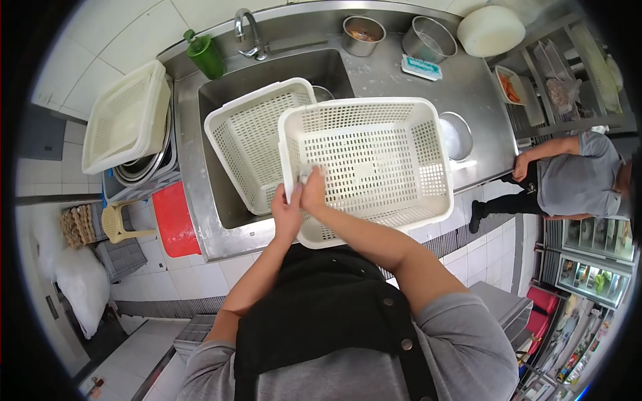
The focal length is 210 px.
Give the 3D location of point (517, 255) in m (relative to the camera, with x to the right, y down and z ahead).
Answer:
(2.330, 0.717, 1.699)

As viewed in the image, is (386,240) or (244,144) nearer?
(386,240)

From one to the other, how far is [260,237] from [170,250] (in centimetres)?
71.7

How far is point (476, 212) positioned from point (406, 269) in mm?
1643

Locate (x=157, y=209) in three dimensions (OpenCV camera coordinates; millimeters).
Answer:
(-934, 62, 808)

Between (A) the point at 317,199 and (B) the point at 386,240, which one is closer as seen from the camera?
(B) the point at 386,240

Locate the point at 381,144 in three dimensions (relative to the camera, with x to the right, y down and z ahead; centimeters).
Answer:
(15.8, -16.7, 61.5)

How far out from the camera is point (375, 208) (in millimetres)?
612

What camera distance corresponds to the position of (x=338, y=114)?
51.9 centimetres

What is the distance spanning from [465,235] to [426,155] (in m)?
1.461

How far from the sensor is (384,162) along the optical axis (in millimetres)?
611

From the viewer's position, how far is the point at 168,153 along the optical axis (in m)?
0.525

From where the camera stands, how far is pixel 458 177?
66.9cm

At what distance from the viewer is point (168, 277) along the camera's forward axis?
1284 millimetres

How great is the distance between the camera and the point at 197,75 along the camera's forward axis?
1.749ft

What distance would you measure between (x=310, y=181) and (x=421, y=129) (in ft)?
1.204

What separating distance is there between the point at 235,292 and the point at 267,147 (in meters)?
0.536

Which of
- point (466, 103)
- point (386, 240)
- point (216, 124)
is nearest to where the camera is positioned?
point (386, 240)

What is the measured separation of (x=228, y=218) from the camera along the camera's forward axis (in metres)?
0.619

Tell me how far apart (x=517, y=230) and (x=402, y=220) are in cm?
230.1

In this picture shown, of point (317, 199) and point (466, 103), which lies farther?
point (466, 103)

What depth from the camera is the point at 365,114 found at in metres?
0.539

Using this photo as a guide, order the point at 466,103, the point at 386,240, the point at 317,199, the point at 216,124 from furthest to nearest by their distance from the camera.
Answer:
the point at 466,103 > the point at 216,124 > the point at 317,199 > the point at 386,240
